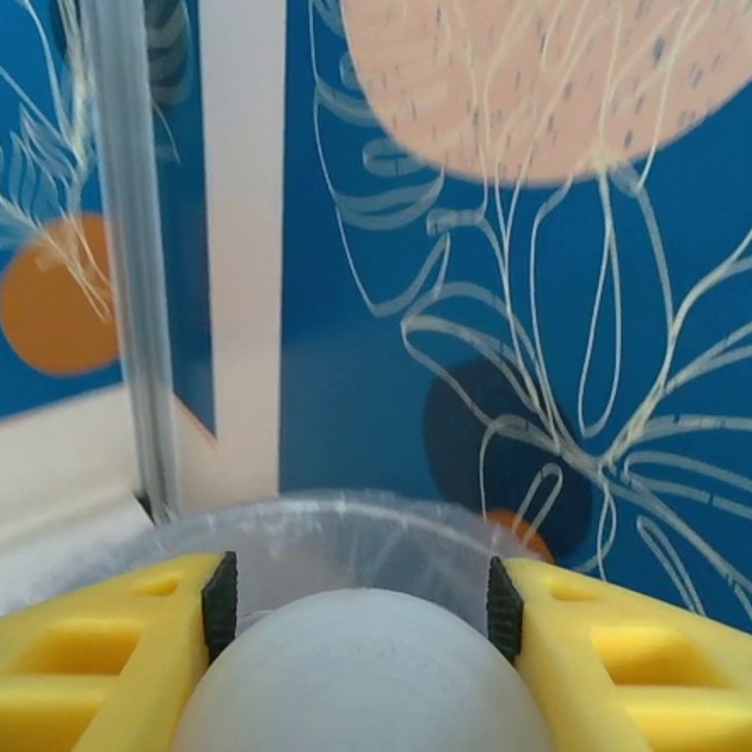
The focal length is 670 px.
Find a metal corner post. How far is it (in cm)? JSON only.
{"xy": [126, 211], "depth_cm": 61.7}
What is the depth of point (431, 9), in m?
0.297
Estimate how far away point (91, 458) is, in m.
0.723
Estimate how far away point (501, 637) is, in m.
0.086
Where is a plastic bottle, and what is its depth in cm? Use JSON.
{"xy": [347, 679], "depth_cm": 7.0}
